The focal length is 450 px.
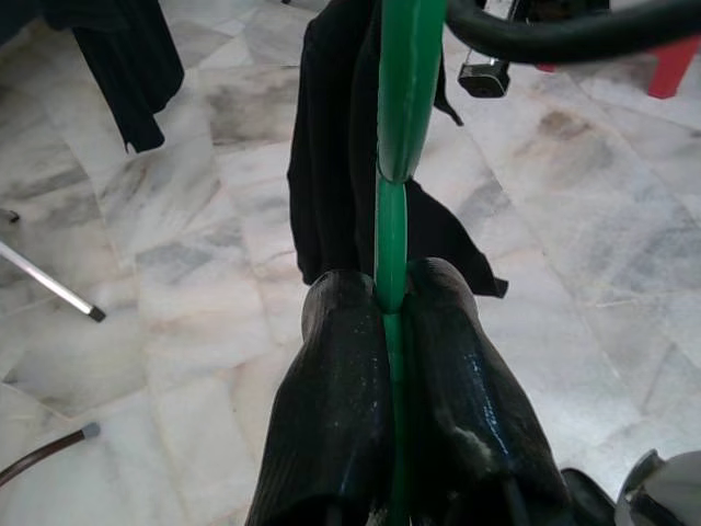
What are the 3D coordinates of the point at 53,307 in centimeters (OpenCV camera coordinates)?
(-66.5, 10.5, 96.4)

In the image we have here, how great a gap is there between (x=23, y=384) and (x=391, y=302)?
1.083m

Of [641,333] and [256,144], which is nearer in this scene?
[641,333]

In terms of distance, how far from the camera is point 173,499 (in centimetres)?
76.9

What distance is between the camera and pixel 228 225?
3.329ft

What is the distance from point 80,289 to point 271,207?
17.95 inches

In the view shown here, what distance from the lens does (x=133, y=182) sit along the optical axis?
3.667ft

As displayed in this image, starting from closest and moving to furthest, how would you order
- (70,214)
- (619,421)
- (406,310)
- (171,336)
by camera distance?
(406,310)
(619,421)
(171,336)
(70,214)

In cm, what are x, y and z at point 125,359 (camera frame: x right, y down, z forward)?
(-46.8, 20.2, 89.1)

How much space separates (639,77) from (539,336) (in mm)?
792

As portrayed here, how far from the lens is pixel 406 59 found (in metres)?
0.065

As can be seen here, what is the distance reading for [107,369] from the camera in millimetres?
886

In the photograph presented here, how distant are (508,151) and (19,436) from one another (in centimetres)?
120.6

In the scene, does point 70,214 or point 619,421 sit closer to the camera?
point 619,421

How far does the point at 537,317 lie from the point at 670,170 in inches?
19.64

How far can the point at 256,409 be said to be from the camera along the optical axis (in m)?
0.823

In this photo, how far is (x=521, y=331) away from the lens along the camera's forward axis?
2.876ft

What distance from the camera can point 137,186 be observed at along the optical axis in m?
1.109

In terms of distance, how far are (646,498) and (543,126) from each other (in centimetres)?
95.0

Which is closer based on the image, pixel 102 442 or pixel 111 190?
pixel 102 442

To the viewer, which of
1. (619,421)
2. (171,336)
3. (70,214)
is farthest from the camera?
(70,214)

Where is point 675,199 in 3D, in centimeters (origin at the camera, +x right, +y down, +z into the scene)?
(69.8, -13.0, 98.7)

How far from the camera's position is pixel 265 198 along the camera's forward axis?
1.038 meters
